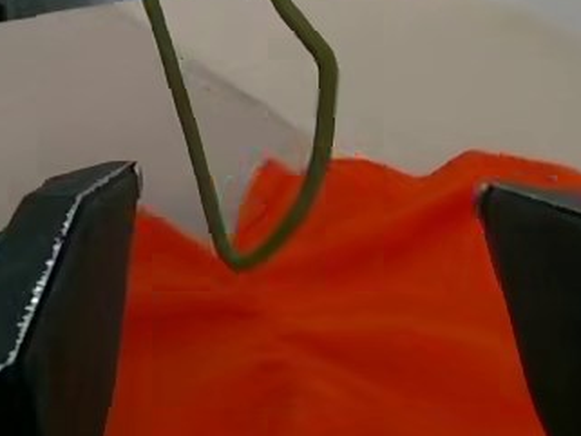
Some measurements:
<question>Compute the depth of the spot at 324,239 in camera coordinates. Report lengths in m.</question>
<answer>I'd say 0.363 m.</answer>
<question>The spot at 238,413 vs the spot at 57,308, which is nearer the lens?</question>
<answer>It's the spot at 57,308.</answer>
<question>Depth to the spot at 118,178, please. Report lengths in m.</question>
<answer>That's 0.089 m.</answer>
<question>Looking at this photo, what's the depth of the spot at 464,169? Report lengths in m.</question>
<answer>Approximately 0.418 m.</answer>
